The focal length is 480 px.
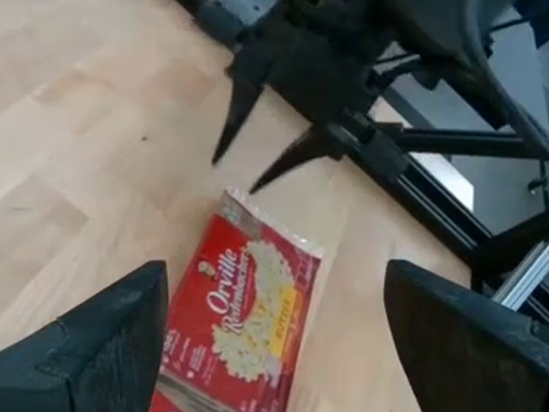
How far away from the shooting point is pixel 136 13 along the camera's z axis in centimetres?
45.1

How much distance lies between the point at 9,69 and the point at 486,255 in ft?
1.736

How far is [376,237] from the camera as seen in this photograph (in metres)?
0.506

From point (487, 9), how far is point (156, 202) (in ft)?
0.800

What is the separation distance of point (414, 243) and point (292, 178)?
174 mm

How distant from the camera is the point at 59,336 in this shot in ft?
0.221

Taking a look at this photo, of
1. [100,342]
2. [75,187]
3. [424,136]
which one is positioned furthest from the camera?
[424,136]

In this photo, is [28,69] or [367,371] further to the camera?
[367,371]

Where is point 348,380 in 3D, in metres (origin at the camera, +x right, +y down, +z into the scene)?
(0.058, 0.138, 0.382)

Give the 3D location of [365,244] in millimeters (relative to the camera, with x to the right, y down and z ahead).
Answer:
(91, 39, 489)

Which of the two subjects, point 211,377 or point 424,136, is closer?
point 211,377

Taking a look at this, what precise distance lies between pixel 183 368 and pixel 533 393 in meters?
0.237

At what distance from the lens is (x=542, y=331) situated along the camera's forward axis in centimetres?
7.5

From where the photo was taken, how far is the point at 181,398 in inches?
10.61

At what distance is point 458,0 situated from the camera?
24.4cm

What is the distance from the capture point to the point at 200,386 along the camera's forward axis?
274 millimetres

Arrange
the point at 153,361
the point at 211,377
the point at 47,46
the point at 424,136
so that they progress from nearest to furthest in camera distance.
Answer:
the point at 153,361 < the point at 211,377 < the point at 47,46 < the point at 424,136

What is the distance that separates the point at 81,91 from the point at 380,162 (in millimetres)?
233

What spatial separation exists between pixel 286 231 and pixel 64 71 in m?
0.219

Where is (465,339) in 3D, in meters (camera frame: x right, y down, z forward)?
(0.031, 0.021, 0.079)

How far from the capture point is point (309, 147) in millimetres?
342

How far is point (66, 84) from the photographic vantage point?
357 mm
